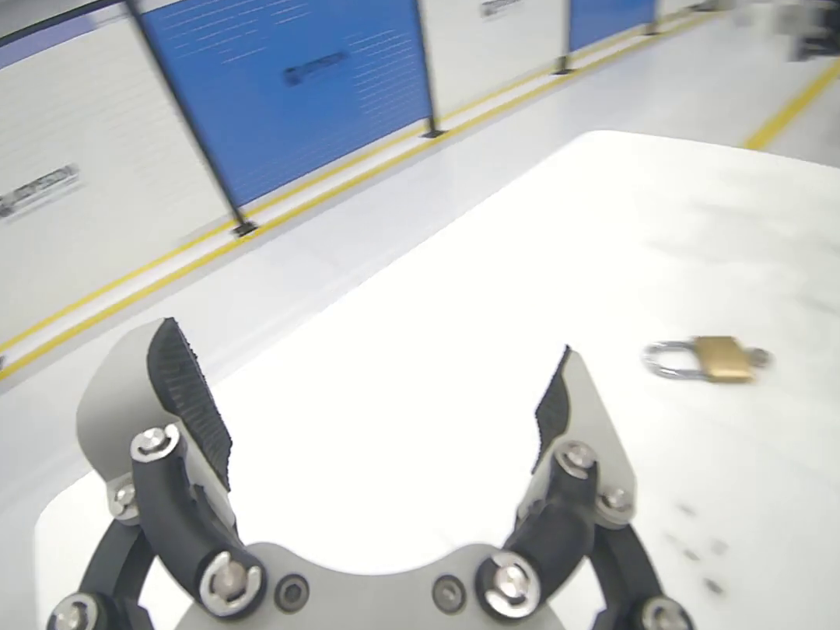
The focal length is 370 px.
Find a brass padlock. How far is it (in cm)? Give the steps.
Position in the image: (723, 362)
Edges: (643, 359), (770, 359)
Apparent size = 770 − 643 = 127 px
Real size ≈ 10.0 cm
Depth = focal length × real size / apparent size = 370 × 10.0 / 127 = 29.1 cm
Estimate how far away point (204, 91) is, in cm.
163.3
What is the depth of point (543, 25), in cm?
245.9
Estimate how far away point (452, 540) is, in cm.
25.2
